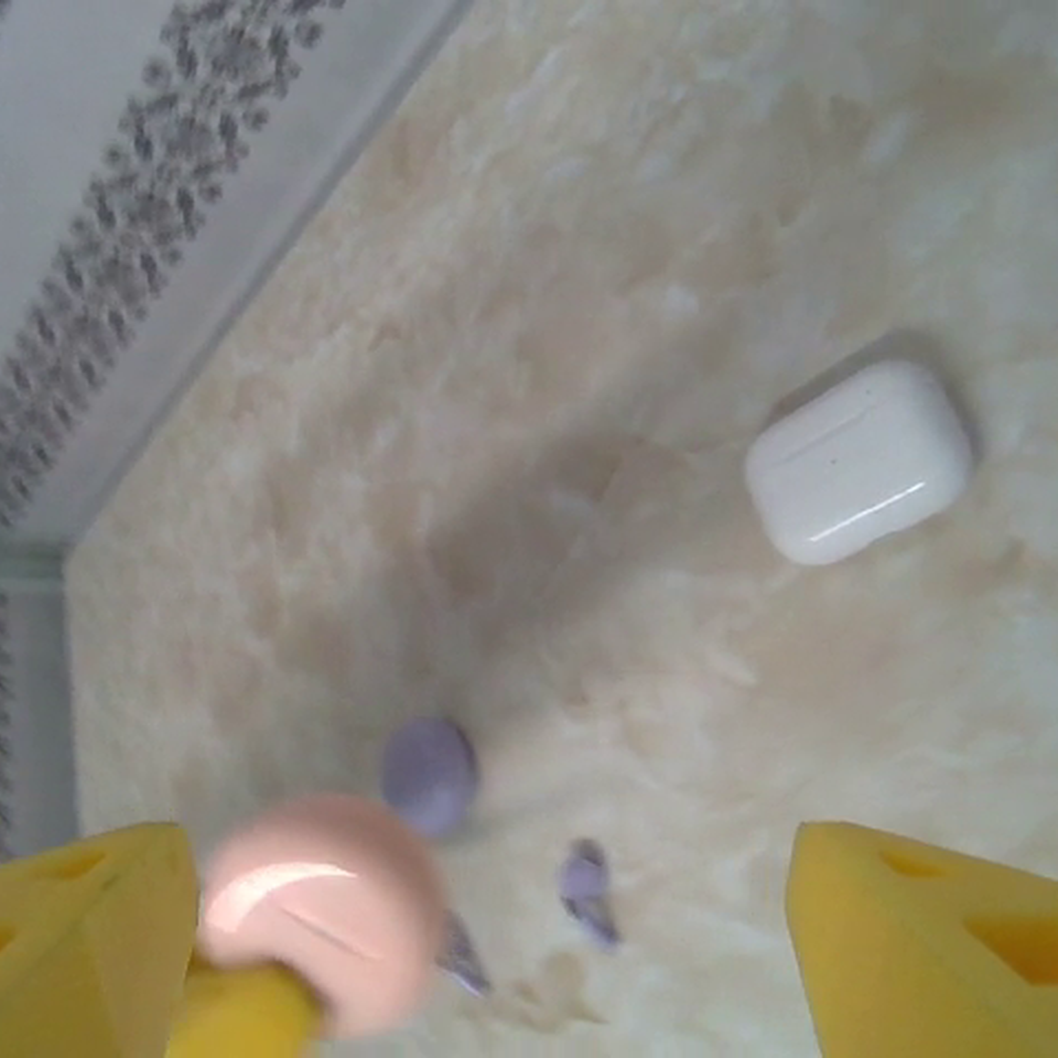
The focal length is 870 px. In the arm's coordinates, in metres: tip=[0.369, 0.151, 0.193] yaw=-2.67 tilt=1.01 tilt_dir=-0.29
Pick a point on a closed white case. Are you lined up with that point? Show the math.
Closed white case: at (860, 459)
Spot straight below the gripper: (1052, 760)
Gap right in the picture ≈ -0.032 m
Gap up in the picture ≈ 0.079 m
Picture right, in the arm's axes = (cos(yaw), sin(yaw)) = (cos(-2.67), sin(-2.67)) = (-0.891, -0.454)
Picture up, in the arm's axes = (-sin(yaw), cos(yaw)) = (0.454, -0.891)
Move = gap right * picture right + gap up * picture up = -0.032 * (-0.891, -0.454) + 0.079 * (0.454, -0.891) = (0.064, -0.056) m
New position = tip + move = (0.369, 0.151) + (0.064, -0.056) = (0.433, 0.095) m
Length of the move = sqrt(0.064^2 + (-0.056)^2) = 0.085 m
Lined up (within 0.02 m)? 0.085 >= 0.02, so no
